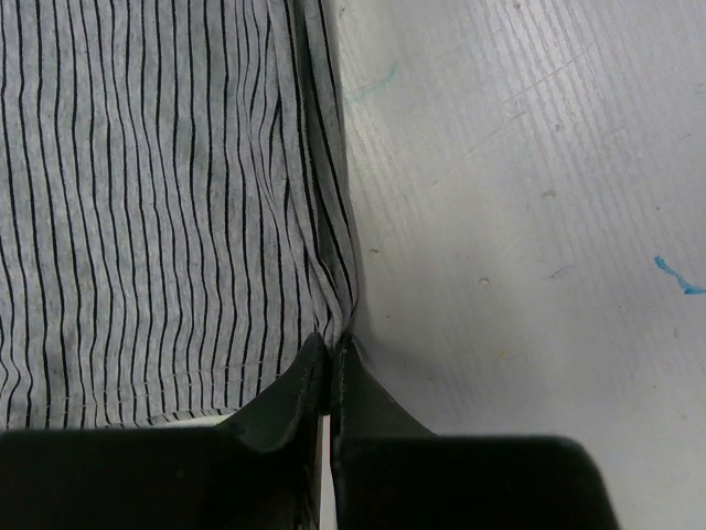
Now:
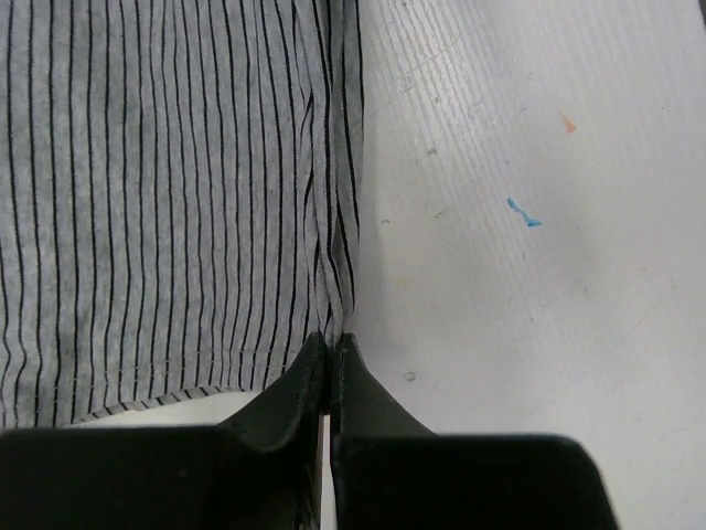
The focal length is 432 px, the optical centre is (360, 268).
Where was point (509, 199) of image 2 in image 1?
[657, 257]
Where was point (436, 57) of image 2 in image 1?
[559, 72]
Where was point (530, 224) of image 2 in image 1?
[687, 291]
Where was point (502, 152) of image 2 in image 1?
[649, 195]
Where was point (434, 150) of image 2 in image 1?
[551, 192]
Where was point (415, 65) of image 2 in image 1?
[529, 84]
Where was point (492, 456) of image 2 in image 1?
on the gripper
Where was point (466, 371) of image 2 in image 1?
hidden
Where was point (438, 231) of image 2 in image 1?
[553, 294]
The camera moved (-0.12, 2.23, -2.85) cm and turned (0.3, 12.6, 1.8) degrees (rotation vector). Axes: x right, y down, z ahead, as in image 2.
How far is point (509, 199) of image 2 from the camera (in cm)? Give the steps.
Match in image 1: (657, 257)
Lens distortion: small
Corrected for the turn = (657, 257) rotated by (-0.3, -12.6, -1.8) degrees = (533, 253)
Shift in y = 253 - 199 = 54 px
Pixels from centre = 253 - 268 = -15 px
Depth = (focal length * move down - pixels from centre * move ahead) / shift = (432 * 2.23 - (-15) * (-2.85)) / 54 = (963.36 - 42.75) / 54 = 920.61 / 54 = 17.0 cm
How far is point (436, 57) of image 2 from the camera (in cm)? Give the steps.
Match in image 1: (559, 72)
Lens distortion: small
Corrected for the turn = (559, 72) rotated by (-0.3, -12.6, -1.8) degrees = (447, 84)
Shift in y = 84 - 57 = 27 px
Pixels from centre = 84 - 268 = -184 px
Depth = (focal length * move down - pixels from centre * move ahead) / shift = (432 * 2.23 - (-184) * (-2.85)) / 27 = (963.36 - 524.4) / 27 = 438.96 / 27 = 16.3 cm
